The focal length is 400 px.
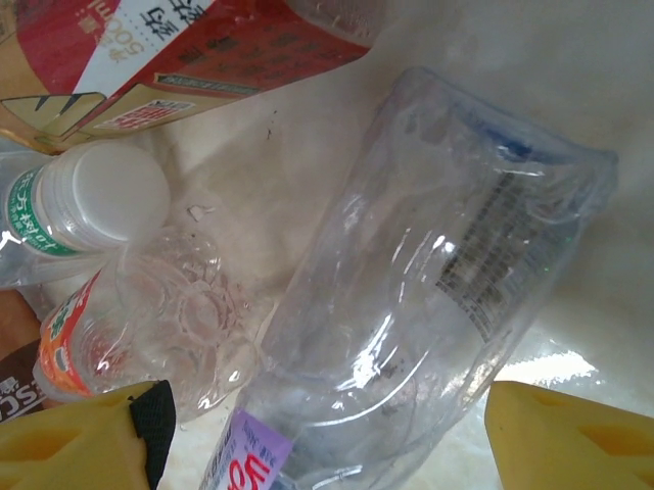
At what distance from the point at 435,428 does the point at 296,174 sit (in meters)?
0.101

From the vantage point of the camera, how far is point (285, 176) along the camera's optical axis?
0.146m

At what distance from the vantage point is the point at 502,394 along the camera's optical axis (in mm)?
86

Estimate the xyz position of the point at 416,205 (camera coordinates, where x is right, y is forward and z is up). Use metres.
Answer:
(0.027, 0.124, 0.013)

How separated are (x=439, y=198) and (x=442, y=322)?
0.039 meters

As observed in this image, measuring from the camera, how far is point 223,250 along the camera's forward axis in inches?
6.73

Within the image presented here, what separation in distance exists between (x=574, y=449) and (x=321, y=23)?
0.090 metres

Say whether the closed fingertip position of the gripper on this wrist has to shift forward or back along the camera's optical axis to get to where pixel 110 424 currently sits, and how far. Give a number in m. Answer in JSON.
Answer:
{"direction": "back", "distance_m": 0.023}

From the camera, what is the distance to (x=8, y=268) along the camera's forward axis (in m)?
0.172

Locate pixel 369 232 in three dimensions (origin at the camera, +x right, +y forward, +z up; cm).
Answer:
(1.4, 13.4, 0.6)

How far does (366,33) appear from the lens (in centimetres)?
9.7

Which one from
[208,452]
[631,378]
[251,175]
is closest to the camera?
[631,378]

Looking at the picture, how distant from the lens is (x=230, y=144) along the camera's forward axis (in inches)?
6.13

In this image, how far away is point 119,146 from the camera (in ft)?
0.478

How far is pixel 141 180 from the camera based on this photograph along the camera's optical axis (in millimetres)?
151

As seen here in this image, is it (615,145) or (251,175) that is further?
(251,175)

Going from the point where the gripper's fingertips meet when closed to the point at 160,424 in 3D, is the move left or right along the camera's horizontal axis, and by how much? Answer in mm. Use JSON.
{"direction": "left", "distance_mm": 37}

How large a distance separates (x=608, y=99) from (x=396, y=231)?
2.51 inches

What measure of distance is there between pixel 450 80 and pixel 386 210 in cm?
4.2

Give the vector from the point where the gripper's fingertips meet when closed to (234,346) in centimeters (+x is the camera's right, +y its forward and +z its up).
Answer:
(-3.0, 3.4, 0.4)

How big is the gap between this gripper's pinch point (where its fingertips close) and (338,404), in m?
0.069

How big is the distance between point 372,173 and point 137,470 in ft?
0.325

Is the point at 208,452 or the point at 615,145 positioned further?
the point at 208,452

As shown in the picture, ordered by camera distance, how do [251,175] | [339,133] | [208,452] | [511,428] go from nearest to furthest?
[511,428] < [339,133] < [251,175] < [208,452]

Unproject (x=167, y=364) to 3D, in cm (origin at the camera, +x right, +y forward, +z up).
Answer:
(-4.5, 11.4, -3.3)

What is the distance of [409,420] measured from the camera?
0.469ft

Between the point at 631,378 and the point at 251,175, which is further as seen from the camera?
the point at 251,175
